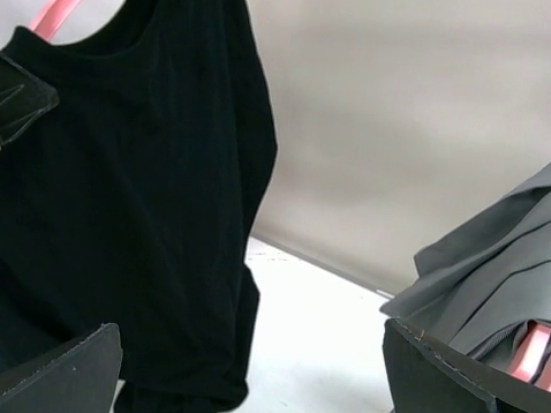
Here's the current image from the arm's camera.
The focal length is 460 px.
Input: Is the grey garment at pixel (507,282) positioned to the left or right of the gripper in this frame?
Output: right
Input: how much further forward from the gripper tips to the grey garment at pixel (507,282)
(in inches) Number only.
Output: 3
